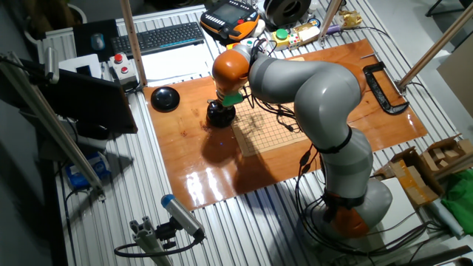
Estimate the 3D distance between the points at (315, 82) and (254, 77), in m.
0.208
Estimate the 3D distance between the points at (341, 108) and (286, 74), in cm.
19.5
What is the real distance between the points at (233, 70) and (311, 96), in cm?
33.9
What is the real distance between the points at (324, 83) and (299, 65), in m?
0.139
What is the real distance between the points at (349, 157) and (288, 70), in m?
0.286
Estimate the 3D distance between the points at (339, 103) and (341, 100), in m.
0.011
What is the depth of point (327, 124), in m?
0.804
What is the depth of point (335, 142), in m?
0.841
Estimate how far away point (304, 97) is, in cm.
81.5
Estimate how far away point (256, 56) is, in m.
1.089
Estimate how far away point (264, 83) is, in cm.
95.0
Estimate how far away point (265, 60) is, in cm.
98.4
